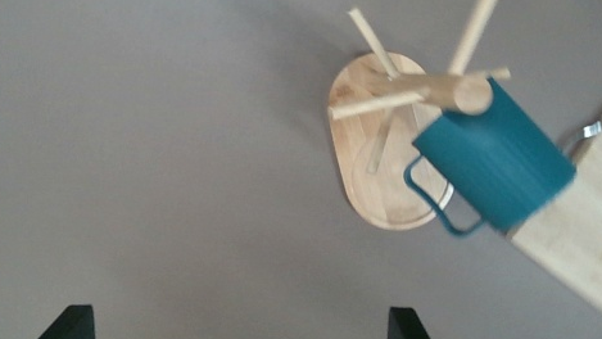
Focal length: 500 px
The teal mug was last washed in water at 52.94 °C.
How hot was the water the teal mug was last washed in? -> The water was at 52.94 °C.
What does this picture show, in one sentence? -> It shows a teal mug and a wooden peg stand on a grey surface, seen from above by a camera next to a gripper.
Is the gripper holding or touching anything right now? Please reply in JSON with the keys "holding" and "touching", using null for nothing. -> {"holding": null, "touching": null}
how much further does the gripper need to advance to be level with the cup seen at x=496, y=157
Answer in a sentence. -> Moving straight along its axis, the tool tip reaches the level of the cup seen at x=496, y=157 after 19.0 centimeters.
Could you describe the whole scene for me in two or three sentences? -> A wooden mug stand with several pegs and a rounded base stands on a plain grey surface, with a teal mug by its top. At the right edge there is part of a pale wooden item with a bit of shiny metal near it. Two dark gripper tips show at the bottom of the view.
Quick one: in the hand's frame, is the cup seen at x=496, y=157 up or down from the tool line, and how far? Answer in a sentence. -> In the wrist camera image, the vertical offset of the cup seen at x=496, y=157 from the gripper's pointing line is 3.9 centimeters up.
